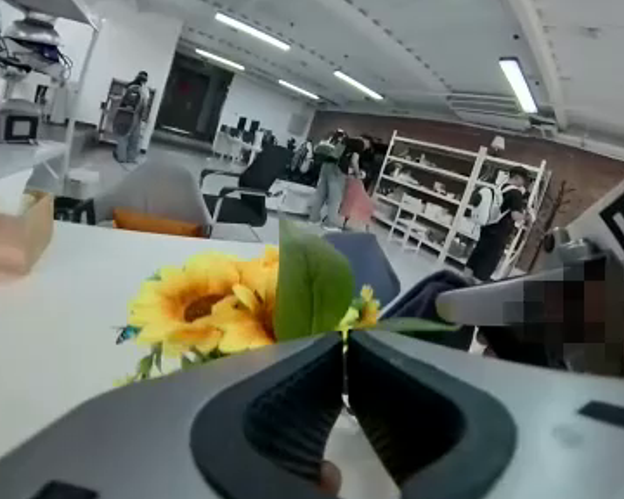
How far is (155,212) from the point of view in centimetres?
101.8

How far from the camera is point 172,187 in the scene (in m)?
1.035

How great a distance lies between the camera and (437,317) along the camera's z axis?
8.25 inches

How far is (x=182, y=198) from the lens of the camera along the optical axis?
104.7 centimetres

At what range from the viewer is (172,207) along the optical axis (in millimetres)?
1037

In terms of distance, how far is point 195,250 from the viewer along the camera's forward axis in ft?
1.655

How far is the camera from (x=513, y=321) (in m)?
0.142
